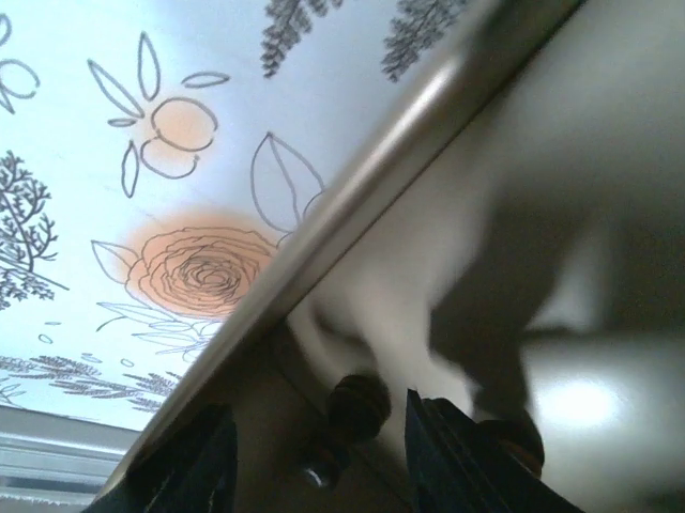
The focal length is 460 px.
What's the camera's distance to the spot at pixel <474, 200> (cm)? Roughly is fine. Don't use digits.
Nine centimetres.
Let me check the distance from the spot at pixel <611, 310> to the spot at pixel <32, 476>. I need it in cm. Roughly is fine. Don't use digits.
Twenty-six centimetres.
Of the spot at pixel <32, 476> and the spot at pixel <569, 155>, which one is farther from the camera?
The spot at pixel <32, 476>.
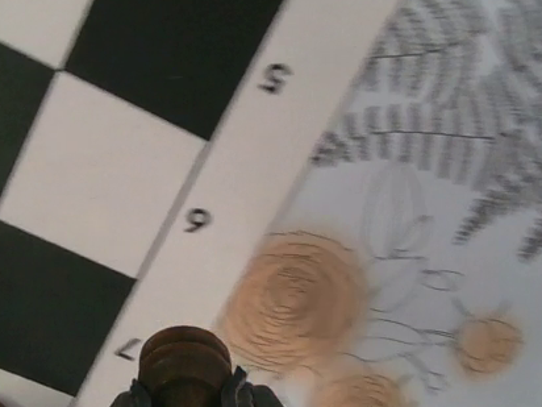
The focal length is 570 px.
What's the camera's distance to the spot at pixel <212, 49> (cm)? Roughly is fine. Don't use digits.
Twelve centimetres.
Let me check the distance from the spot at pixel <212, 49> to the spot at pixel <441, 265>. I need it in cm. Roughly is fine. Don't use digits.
Eight centimetres.
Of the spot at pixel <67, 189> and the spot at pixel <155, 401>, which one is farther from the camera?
The spot at pixel <67, 189>.
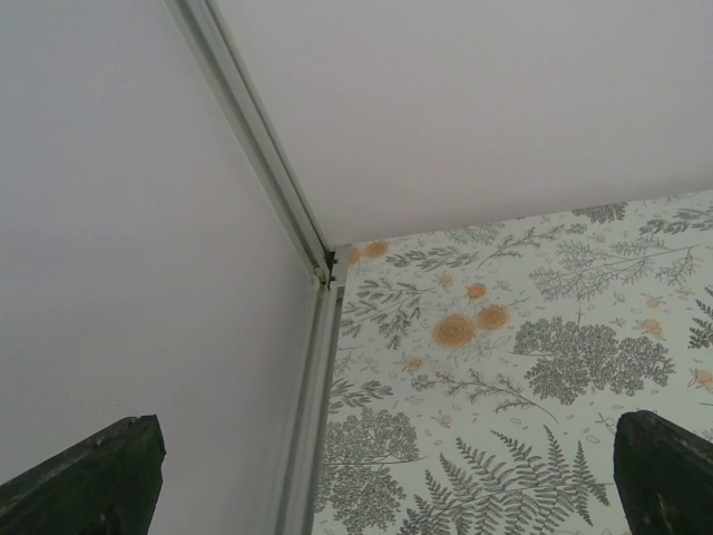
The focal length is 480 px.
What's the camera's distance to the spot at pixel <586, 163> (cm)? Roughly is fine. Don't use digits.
Fifty-one centimetres.
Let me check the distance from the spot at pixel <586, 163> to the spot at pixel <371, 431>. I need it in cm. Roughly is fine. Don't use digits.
Thirty-six centimetres.
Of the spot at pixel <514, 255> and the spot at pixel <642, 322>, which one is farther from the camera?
The spot at pixel <514, 255>.
